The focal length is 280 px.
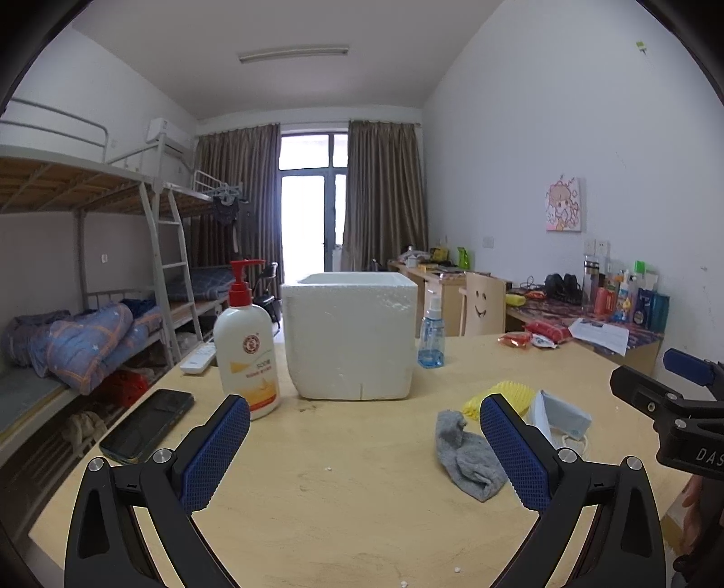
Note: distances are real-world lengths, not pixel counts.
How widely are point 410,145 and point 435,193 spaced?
873 mm

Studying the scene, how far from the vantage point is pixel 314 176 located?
3.481 meters

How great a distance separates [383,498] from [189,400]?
0.288 meters

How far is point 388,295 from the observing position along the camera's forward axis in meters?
0.335

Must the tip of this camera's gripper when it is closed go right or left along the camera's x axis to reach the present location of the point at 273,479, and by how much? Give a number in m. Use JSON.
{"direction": "left", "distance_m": 0.086}

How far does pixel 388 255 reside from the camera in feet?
11.853

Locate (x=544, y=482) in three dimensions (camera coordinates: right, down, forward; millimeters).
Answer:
(50, 47, 55)

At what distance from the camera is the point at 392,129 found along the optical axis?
10.621ft

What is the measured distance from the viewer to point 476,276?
45.76 inches

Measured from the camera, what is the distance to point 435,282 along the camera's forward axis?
1.820 m

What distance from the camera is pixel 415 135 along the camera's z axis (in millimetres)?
3284

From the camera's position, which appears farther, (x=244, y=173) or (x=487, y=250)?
(x=244, y=173)

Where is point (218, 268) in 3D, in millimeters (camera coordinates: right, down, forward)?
(-1877, -595, 3217)

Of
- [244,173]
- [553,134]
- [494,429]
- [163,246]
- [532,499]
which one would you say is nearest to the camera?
[532,499]

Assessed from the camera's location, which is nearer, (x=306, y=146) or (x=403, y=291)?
(x=403, y=291)

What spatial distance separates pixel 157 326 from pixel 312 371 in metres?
1.699

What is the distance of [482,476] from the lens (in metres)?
0.203

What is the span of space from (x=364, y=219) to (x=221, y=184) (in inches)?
72.84

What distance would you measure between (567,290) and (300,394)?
1255 millimetres

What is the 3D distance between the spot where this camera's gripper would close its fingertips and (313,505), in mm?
150

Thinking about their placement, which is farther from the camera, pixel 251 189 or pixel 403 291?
pixel 251 189

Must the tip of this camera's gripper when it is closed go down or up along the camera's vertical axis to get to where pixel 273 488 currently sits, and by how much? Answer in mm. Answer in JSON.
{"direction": "down", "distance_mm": 125}

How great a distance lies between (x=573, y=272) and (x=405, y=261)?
1916mm

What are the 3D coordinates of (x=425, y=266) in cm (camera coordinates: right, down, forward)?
(57.9, -45.8, 254.6)

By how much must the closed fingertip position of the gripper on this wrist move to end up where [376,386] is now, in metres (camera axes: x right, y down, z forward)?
(0.017, 0.061, 0.235)

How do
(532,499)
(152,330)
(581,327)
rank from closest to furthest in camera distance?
(532,499) → (581,327) → (152,330)

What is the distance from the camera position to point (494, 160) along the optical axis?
1.773 m
